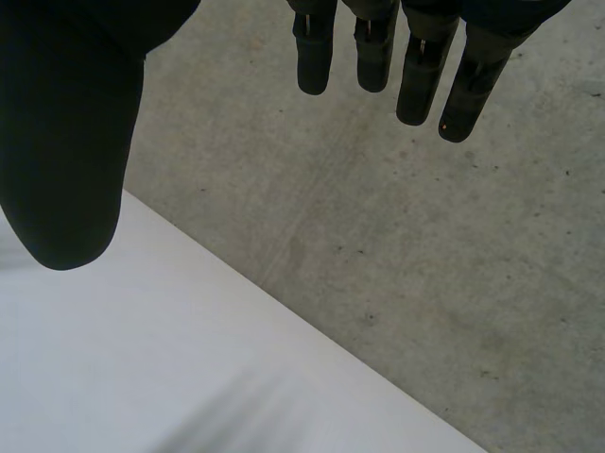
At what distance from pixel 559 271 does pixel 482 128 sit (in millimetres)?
254

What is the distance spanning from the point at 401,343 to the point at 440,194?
266mm

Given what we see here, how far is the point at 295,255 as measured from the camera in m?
0.714

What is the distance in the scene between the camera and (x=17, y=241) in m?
0.446

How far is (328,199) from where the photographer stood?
2.271 ft

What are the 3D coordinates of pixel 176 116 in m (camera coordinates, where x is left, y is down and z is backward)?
(0.265, -0.231, -0.800)

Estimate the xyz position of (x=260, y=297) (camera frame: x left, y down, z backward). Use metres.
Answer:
(0.071, 0.137, -0.687)

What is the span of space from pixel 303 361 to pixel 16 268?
38.3cm

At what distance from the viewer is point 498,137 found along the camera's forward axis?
0.599 metres

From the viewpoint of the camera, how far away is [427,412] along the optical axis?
619 mm

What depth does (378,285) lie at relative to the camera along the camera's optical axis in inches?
26.13

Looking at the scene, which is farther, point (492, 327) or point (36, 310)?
point (492, 327)

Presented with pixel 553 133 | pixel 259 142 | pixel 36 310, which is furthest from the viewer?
pixel 259 142

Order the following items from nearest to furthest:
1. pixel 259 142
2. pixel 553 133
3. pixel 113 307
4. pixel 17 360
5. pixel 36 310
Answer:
pixel 17 360
pixel 36 310
pixel 113 307
pixel 553 133
pixel 259 142

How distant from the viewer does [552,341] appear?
576 millimetres

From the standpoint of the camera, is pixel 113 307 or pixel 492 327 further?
pixel 492 327

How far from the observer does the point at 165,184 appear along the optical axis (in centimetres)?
81.0

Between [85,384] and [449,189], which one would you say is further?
[449,189]

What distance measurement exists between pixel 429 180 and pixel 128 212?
0.564m

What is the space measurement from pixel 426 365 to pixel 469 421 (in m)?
0.110

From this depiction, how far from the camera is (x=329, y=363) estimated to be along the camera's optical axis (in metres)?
0.594

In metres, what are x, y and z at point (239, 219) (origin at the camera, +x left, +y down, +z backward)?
(0.120, -0.008, -0.751)

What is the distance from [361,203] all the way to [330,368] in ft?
0.938
